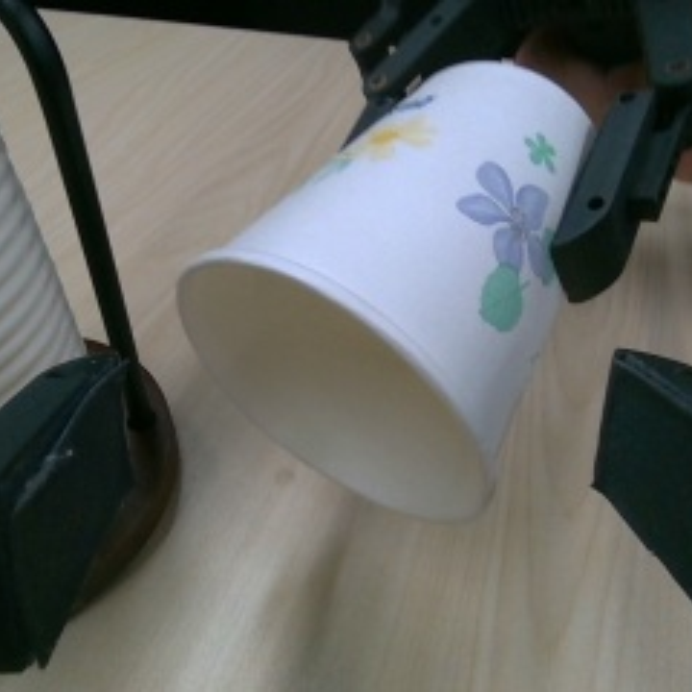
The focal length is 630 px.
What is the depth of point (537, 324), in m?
0.115
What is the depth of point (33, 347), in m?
0.140
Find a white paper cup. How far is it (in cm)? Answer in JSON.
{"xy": [367, 309], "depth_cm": 9.0}
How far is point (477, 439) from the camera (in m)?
0.096
